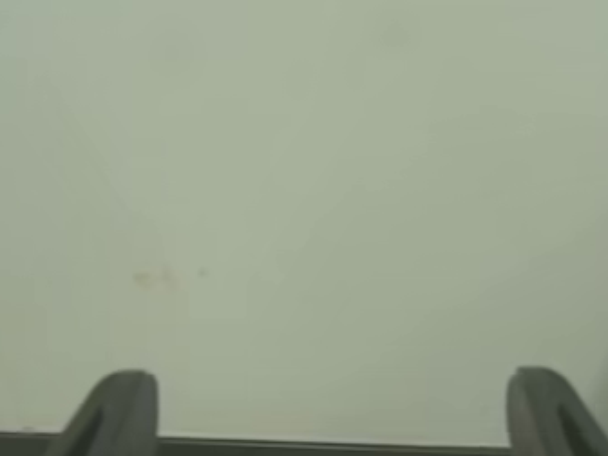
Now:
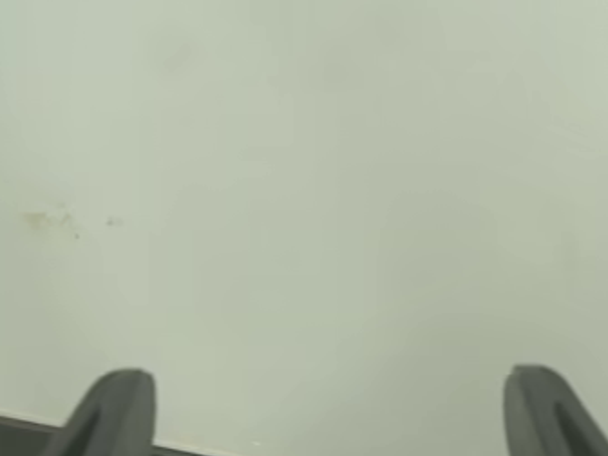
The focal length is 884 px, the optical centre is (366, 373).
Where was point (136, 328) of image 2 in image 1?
[216, 352]
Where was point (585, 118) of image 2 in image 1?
[533, 177]
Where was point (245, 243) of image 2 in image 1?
[302, 281]
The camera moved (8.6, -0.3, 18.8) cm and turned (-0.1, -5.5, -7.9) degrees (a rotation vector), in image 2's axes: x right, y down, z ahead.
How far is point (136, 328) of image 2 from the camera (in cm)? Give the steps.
In image 1: (216, 352)
Lens distortion: small
Without the rotation = (216, 352) rotated by (0.1, 5.5, 7.9) degrees = (306, 336)
Shift in x = 306 - 136 = 170 px
Pixels from centre = 306 - 366 = -60 px
Depth = (focal length · move right - pixels from centre · move ahead) / shift = (884 · 8.6 - (-60) · 18.8) / 170 = (7602.4 - (-1128)) / 170 = 8730.4 / 170 = 51.4 cm
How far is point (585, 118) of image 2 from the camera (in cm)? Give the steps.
In image 1: (533, 177)
Lens distortion: small
Without the rotation = (533, 177) rotated by (0.1, 5.5, 7.9) degrees = (649, 202)
Shift in y = 202 - 118 = 84 px
Pixels from centre = 202 - 373 = -171 px
Depth = (focal length · move down - pixels from centre · move ahead) / shift = (884 · (-0.3) - (-171) · 18.8) / 84 = (-265.2 - (-3214.8)) / 84 = 2949.6 / 84 = 35.1 cm
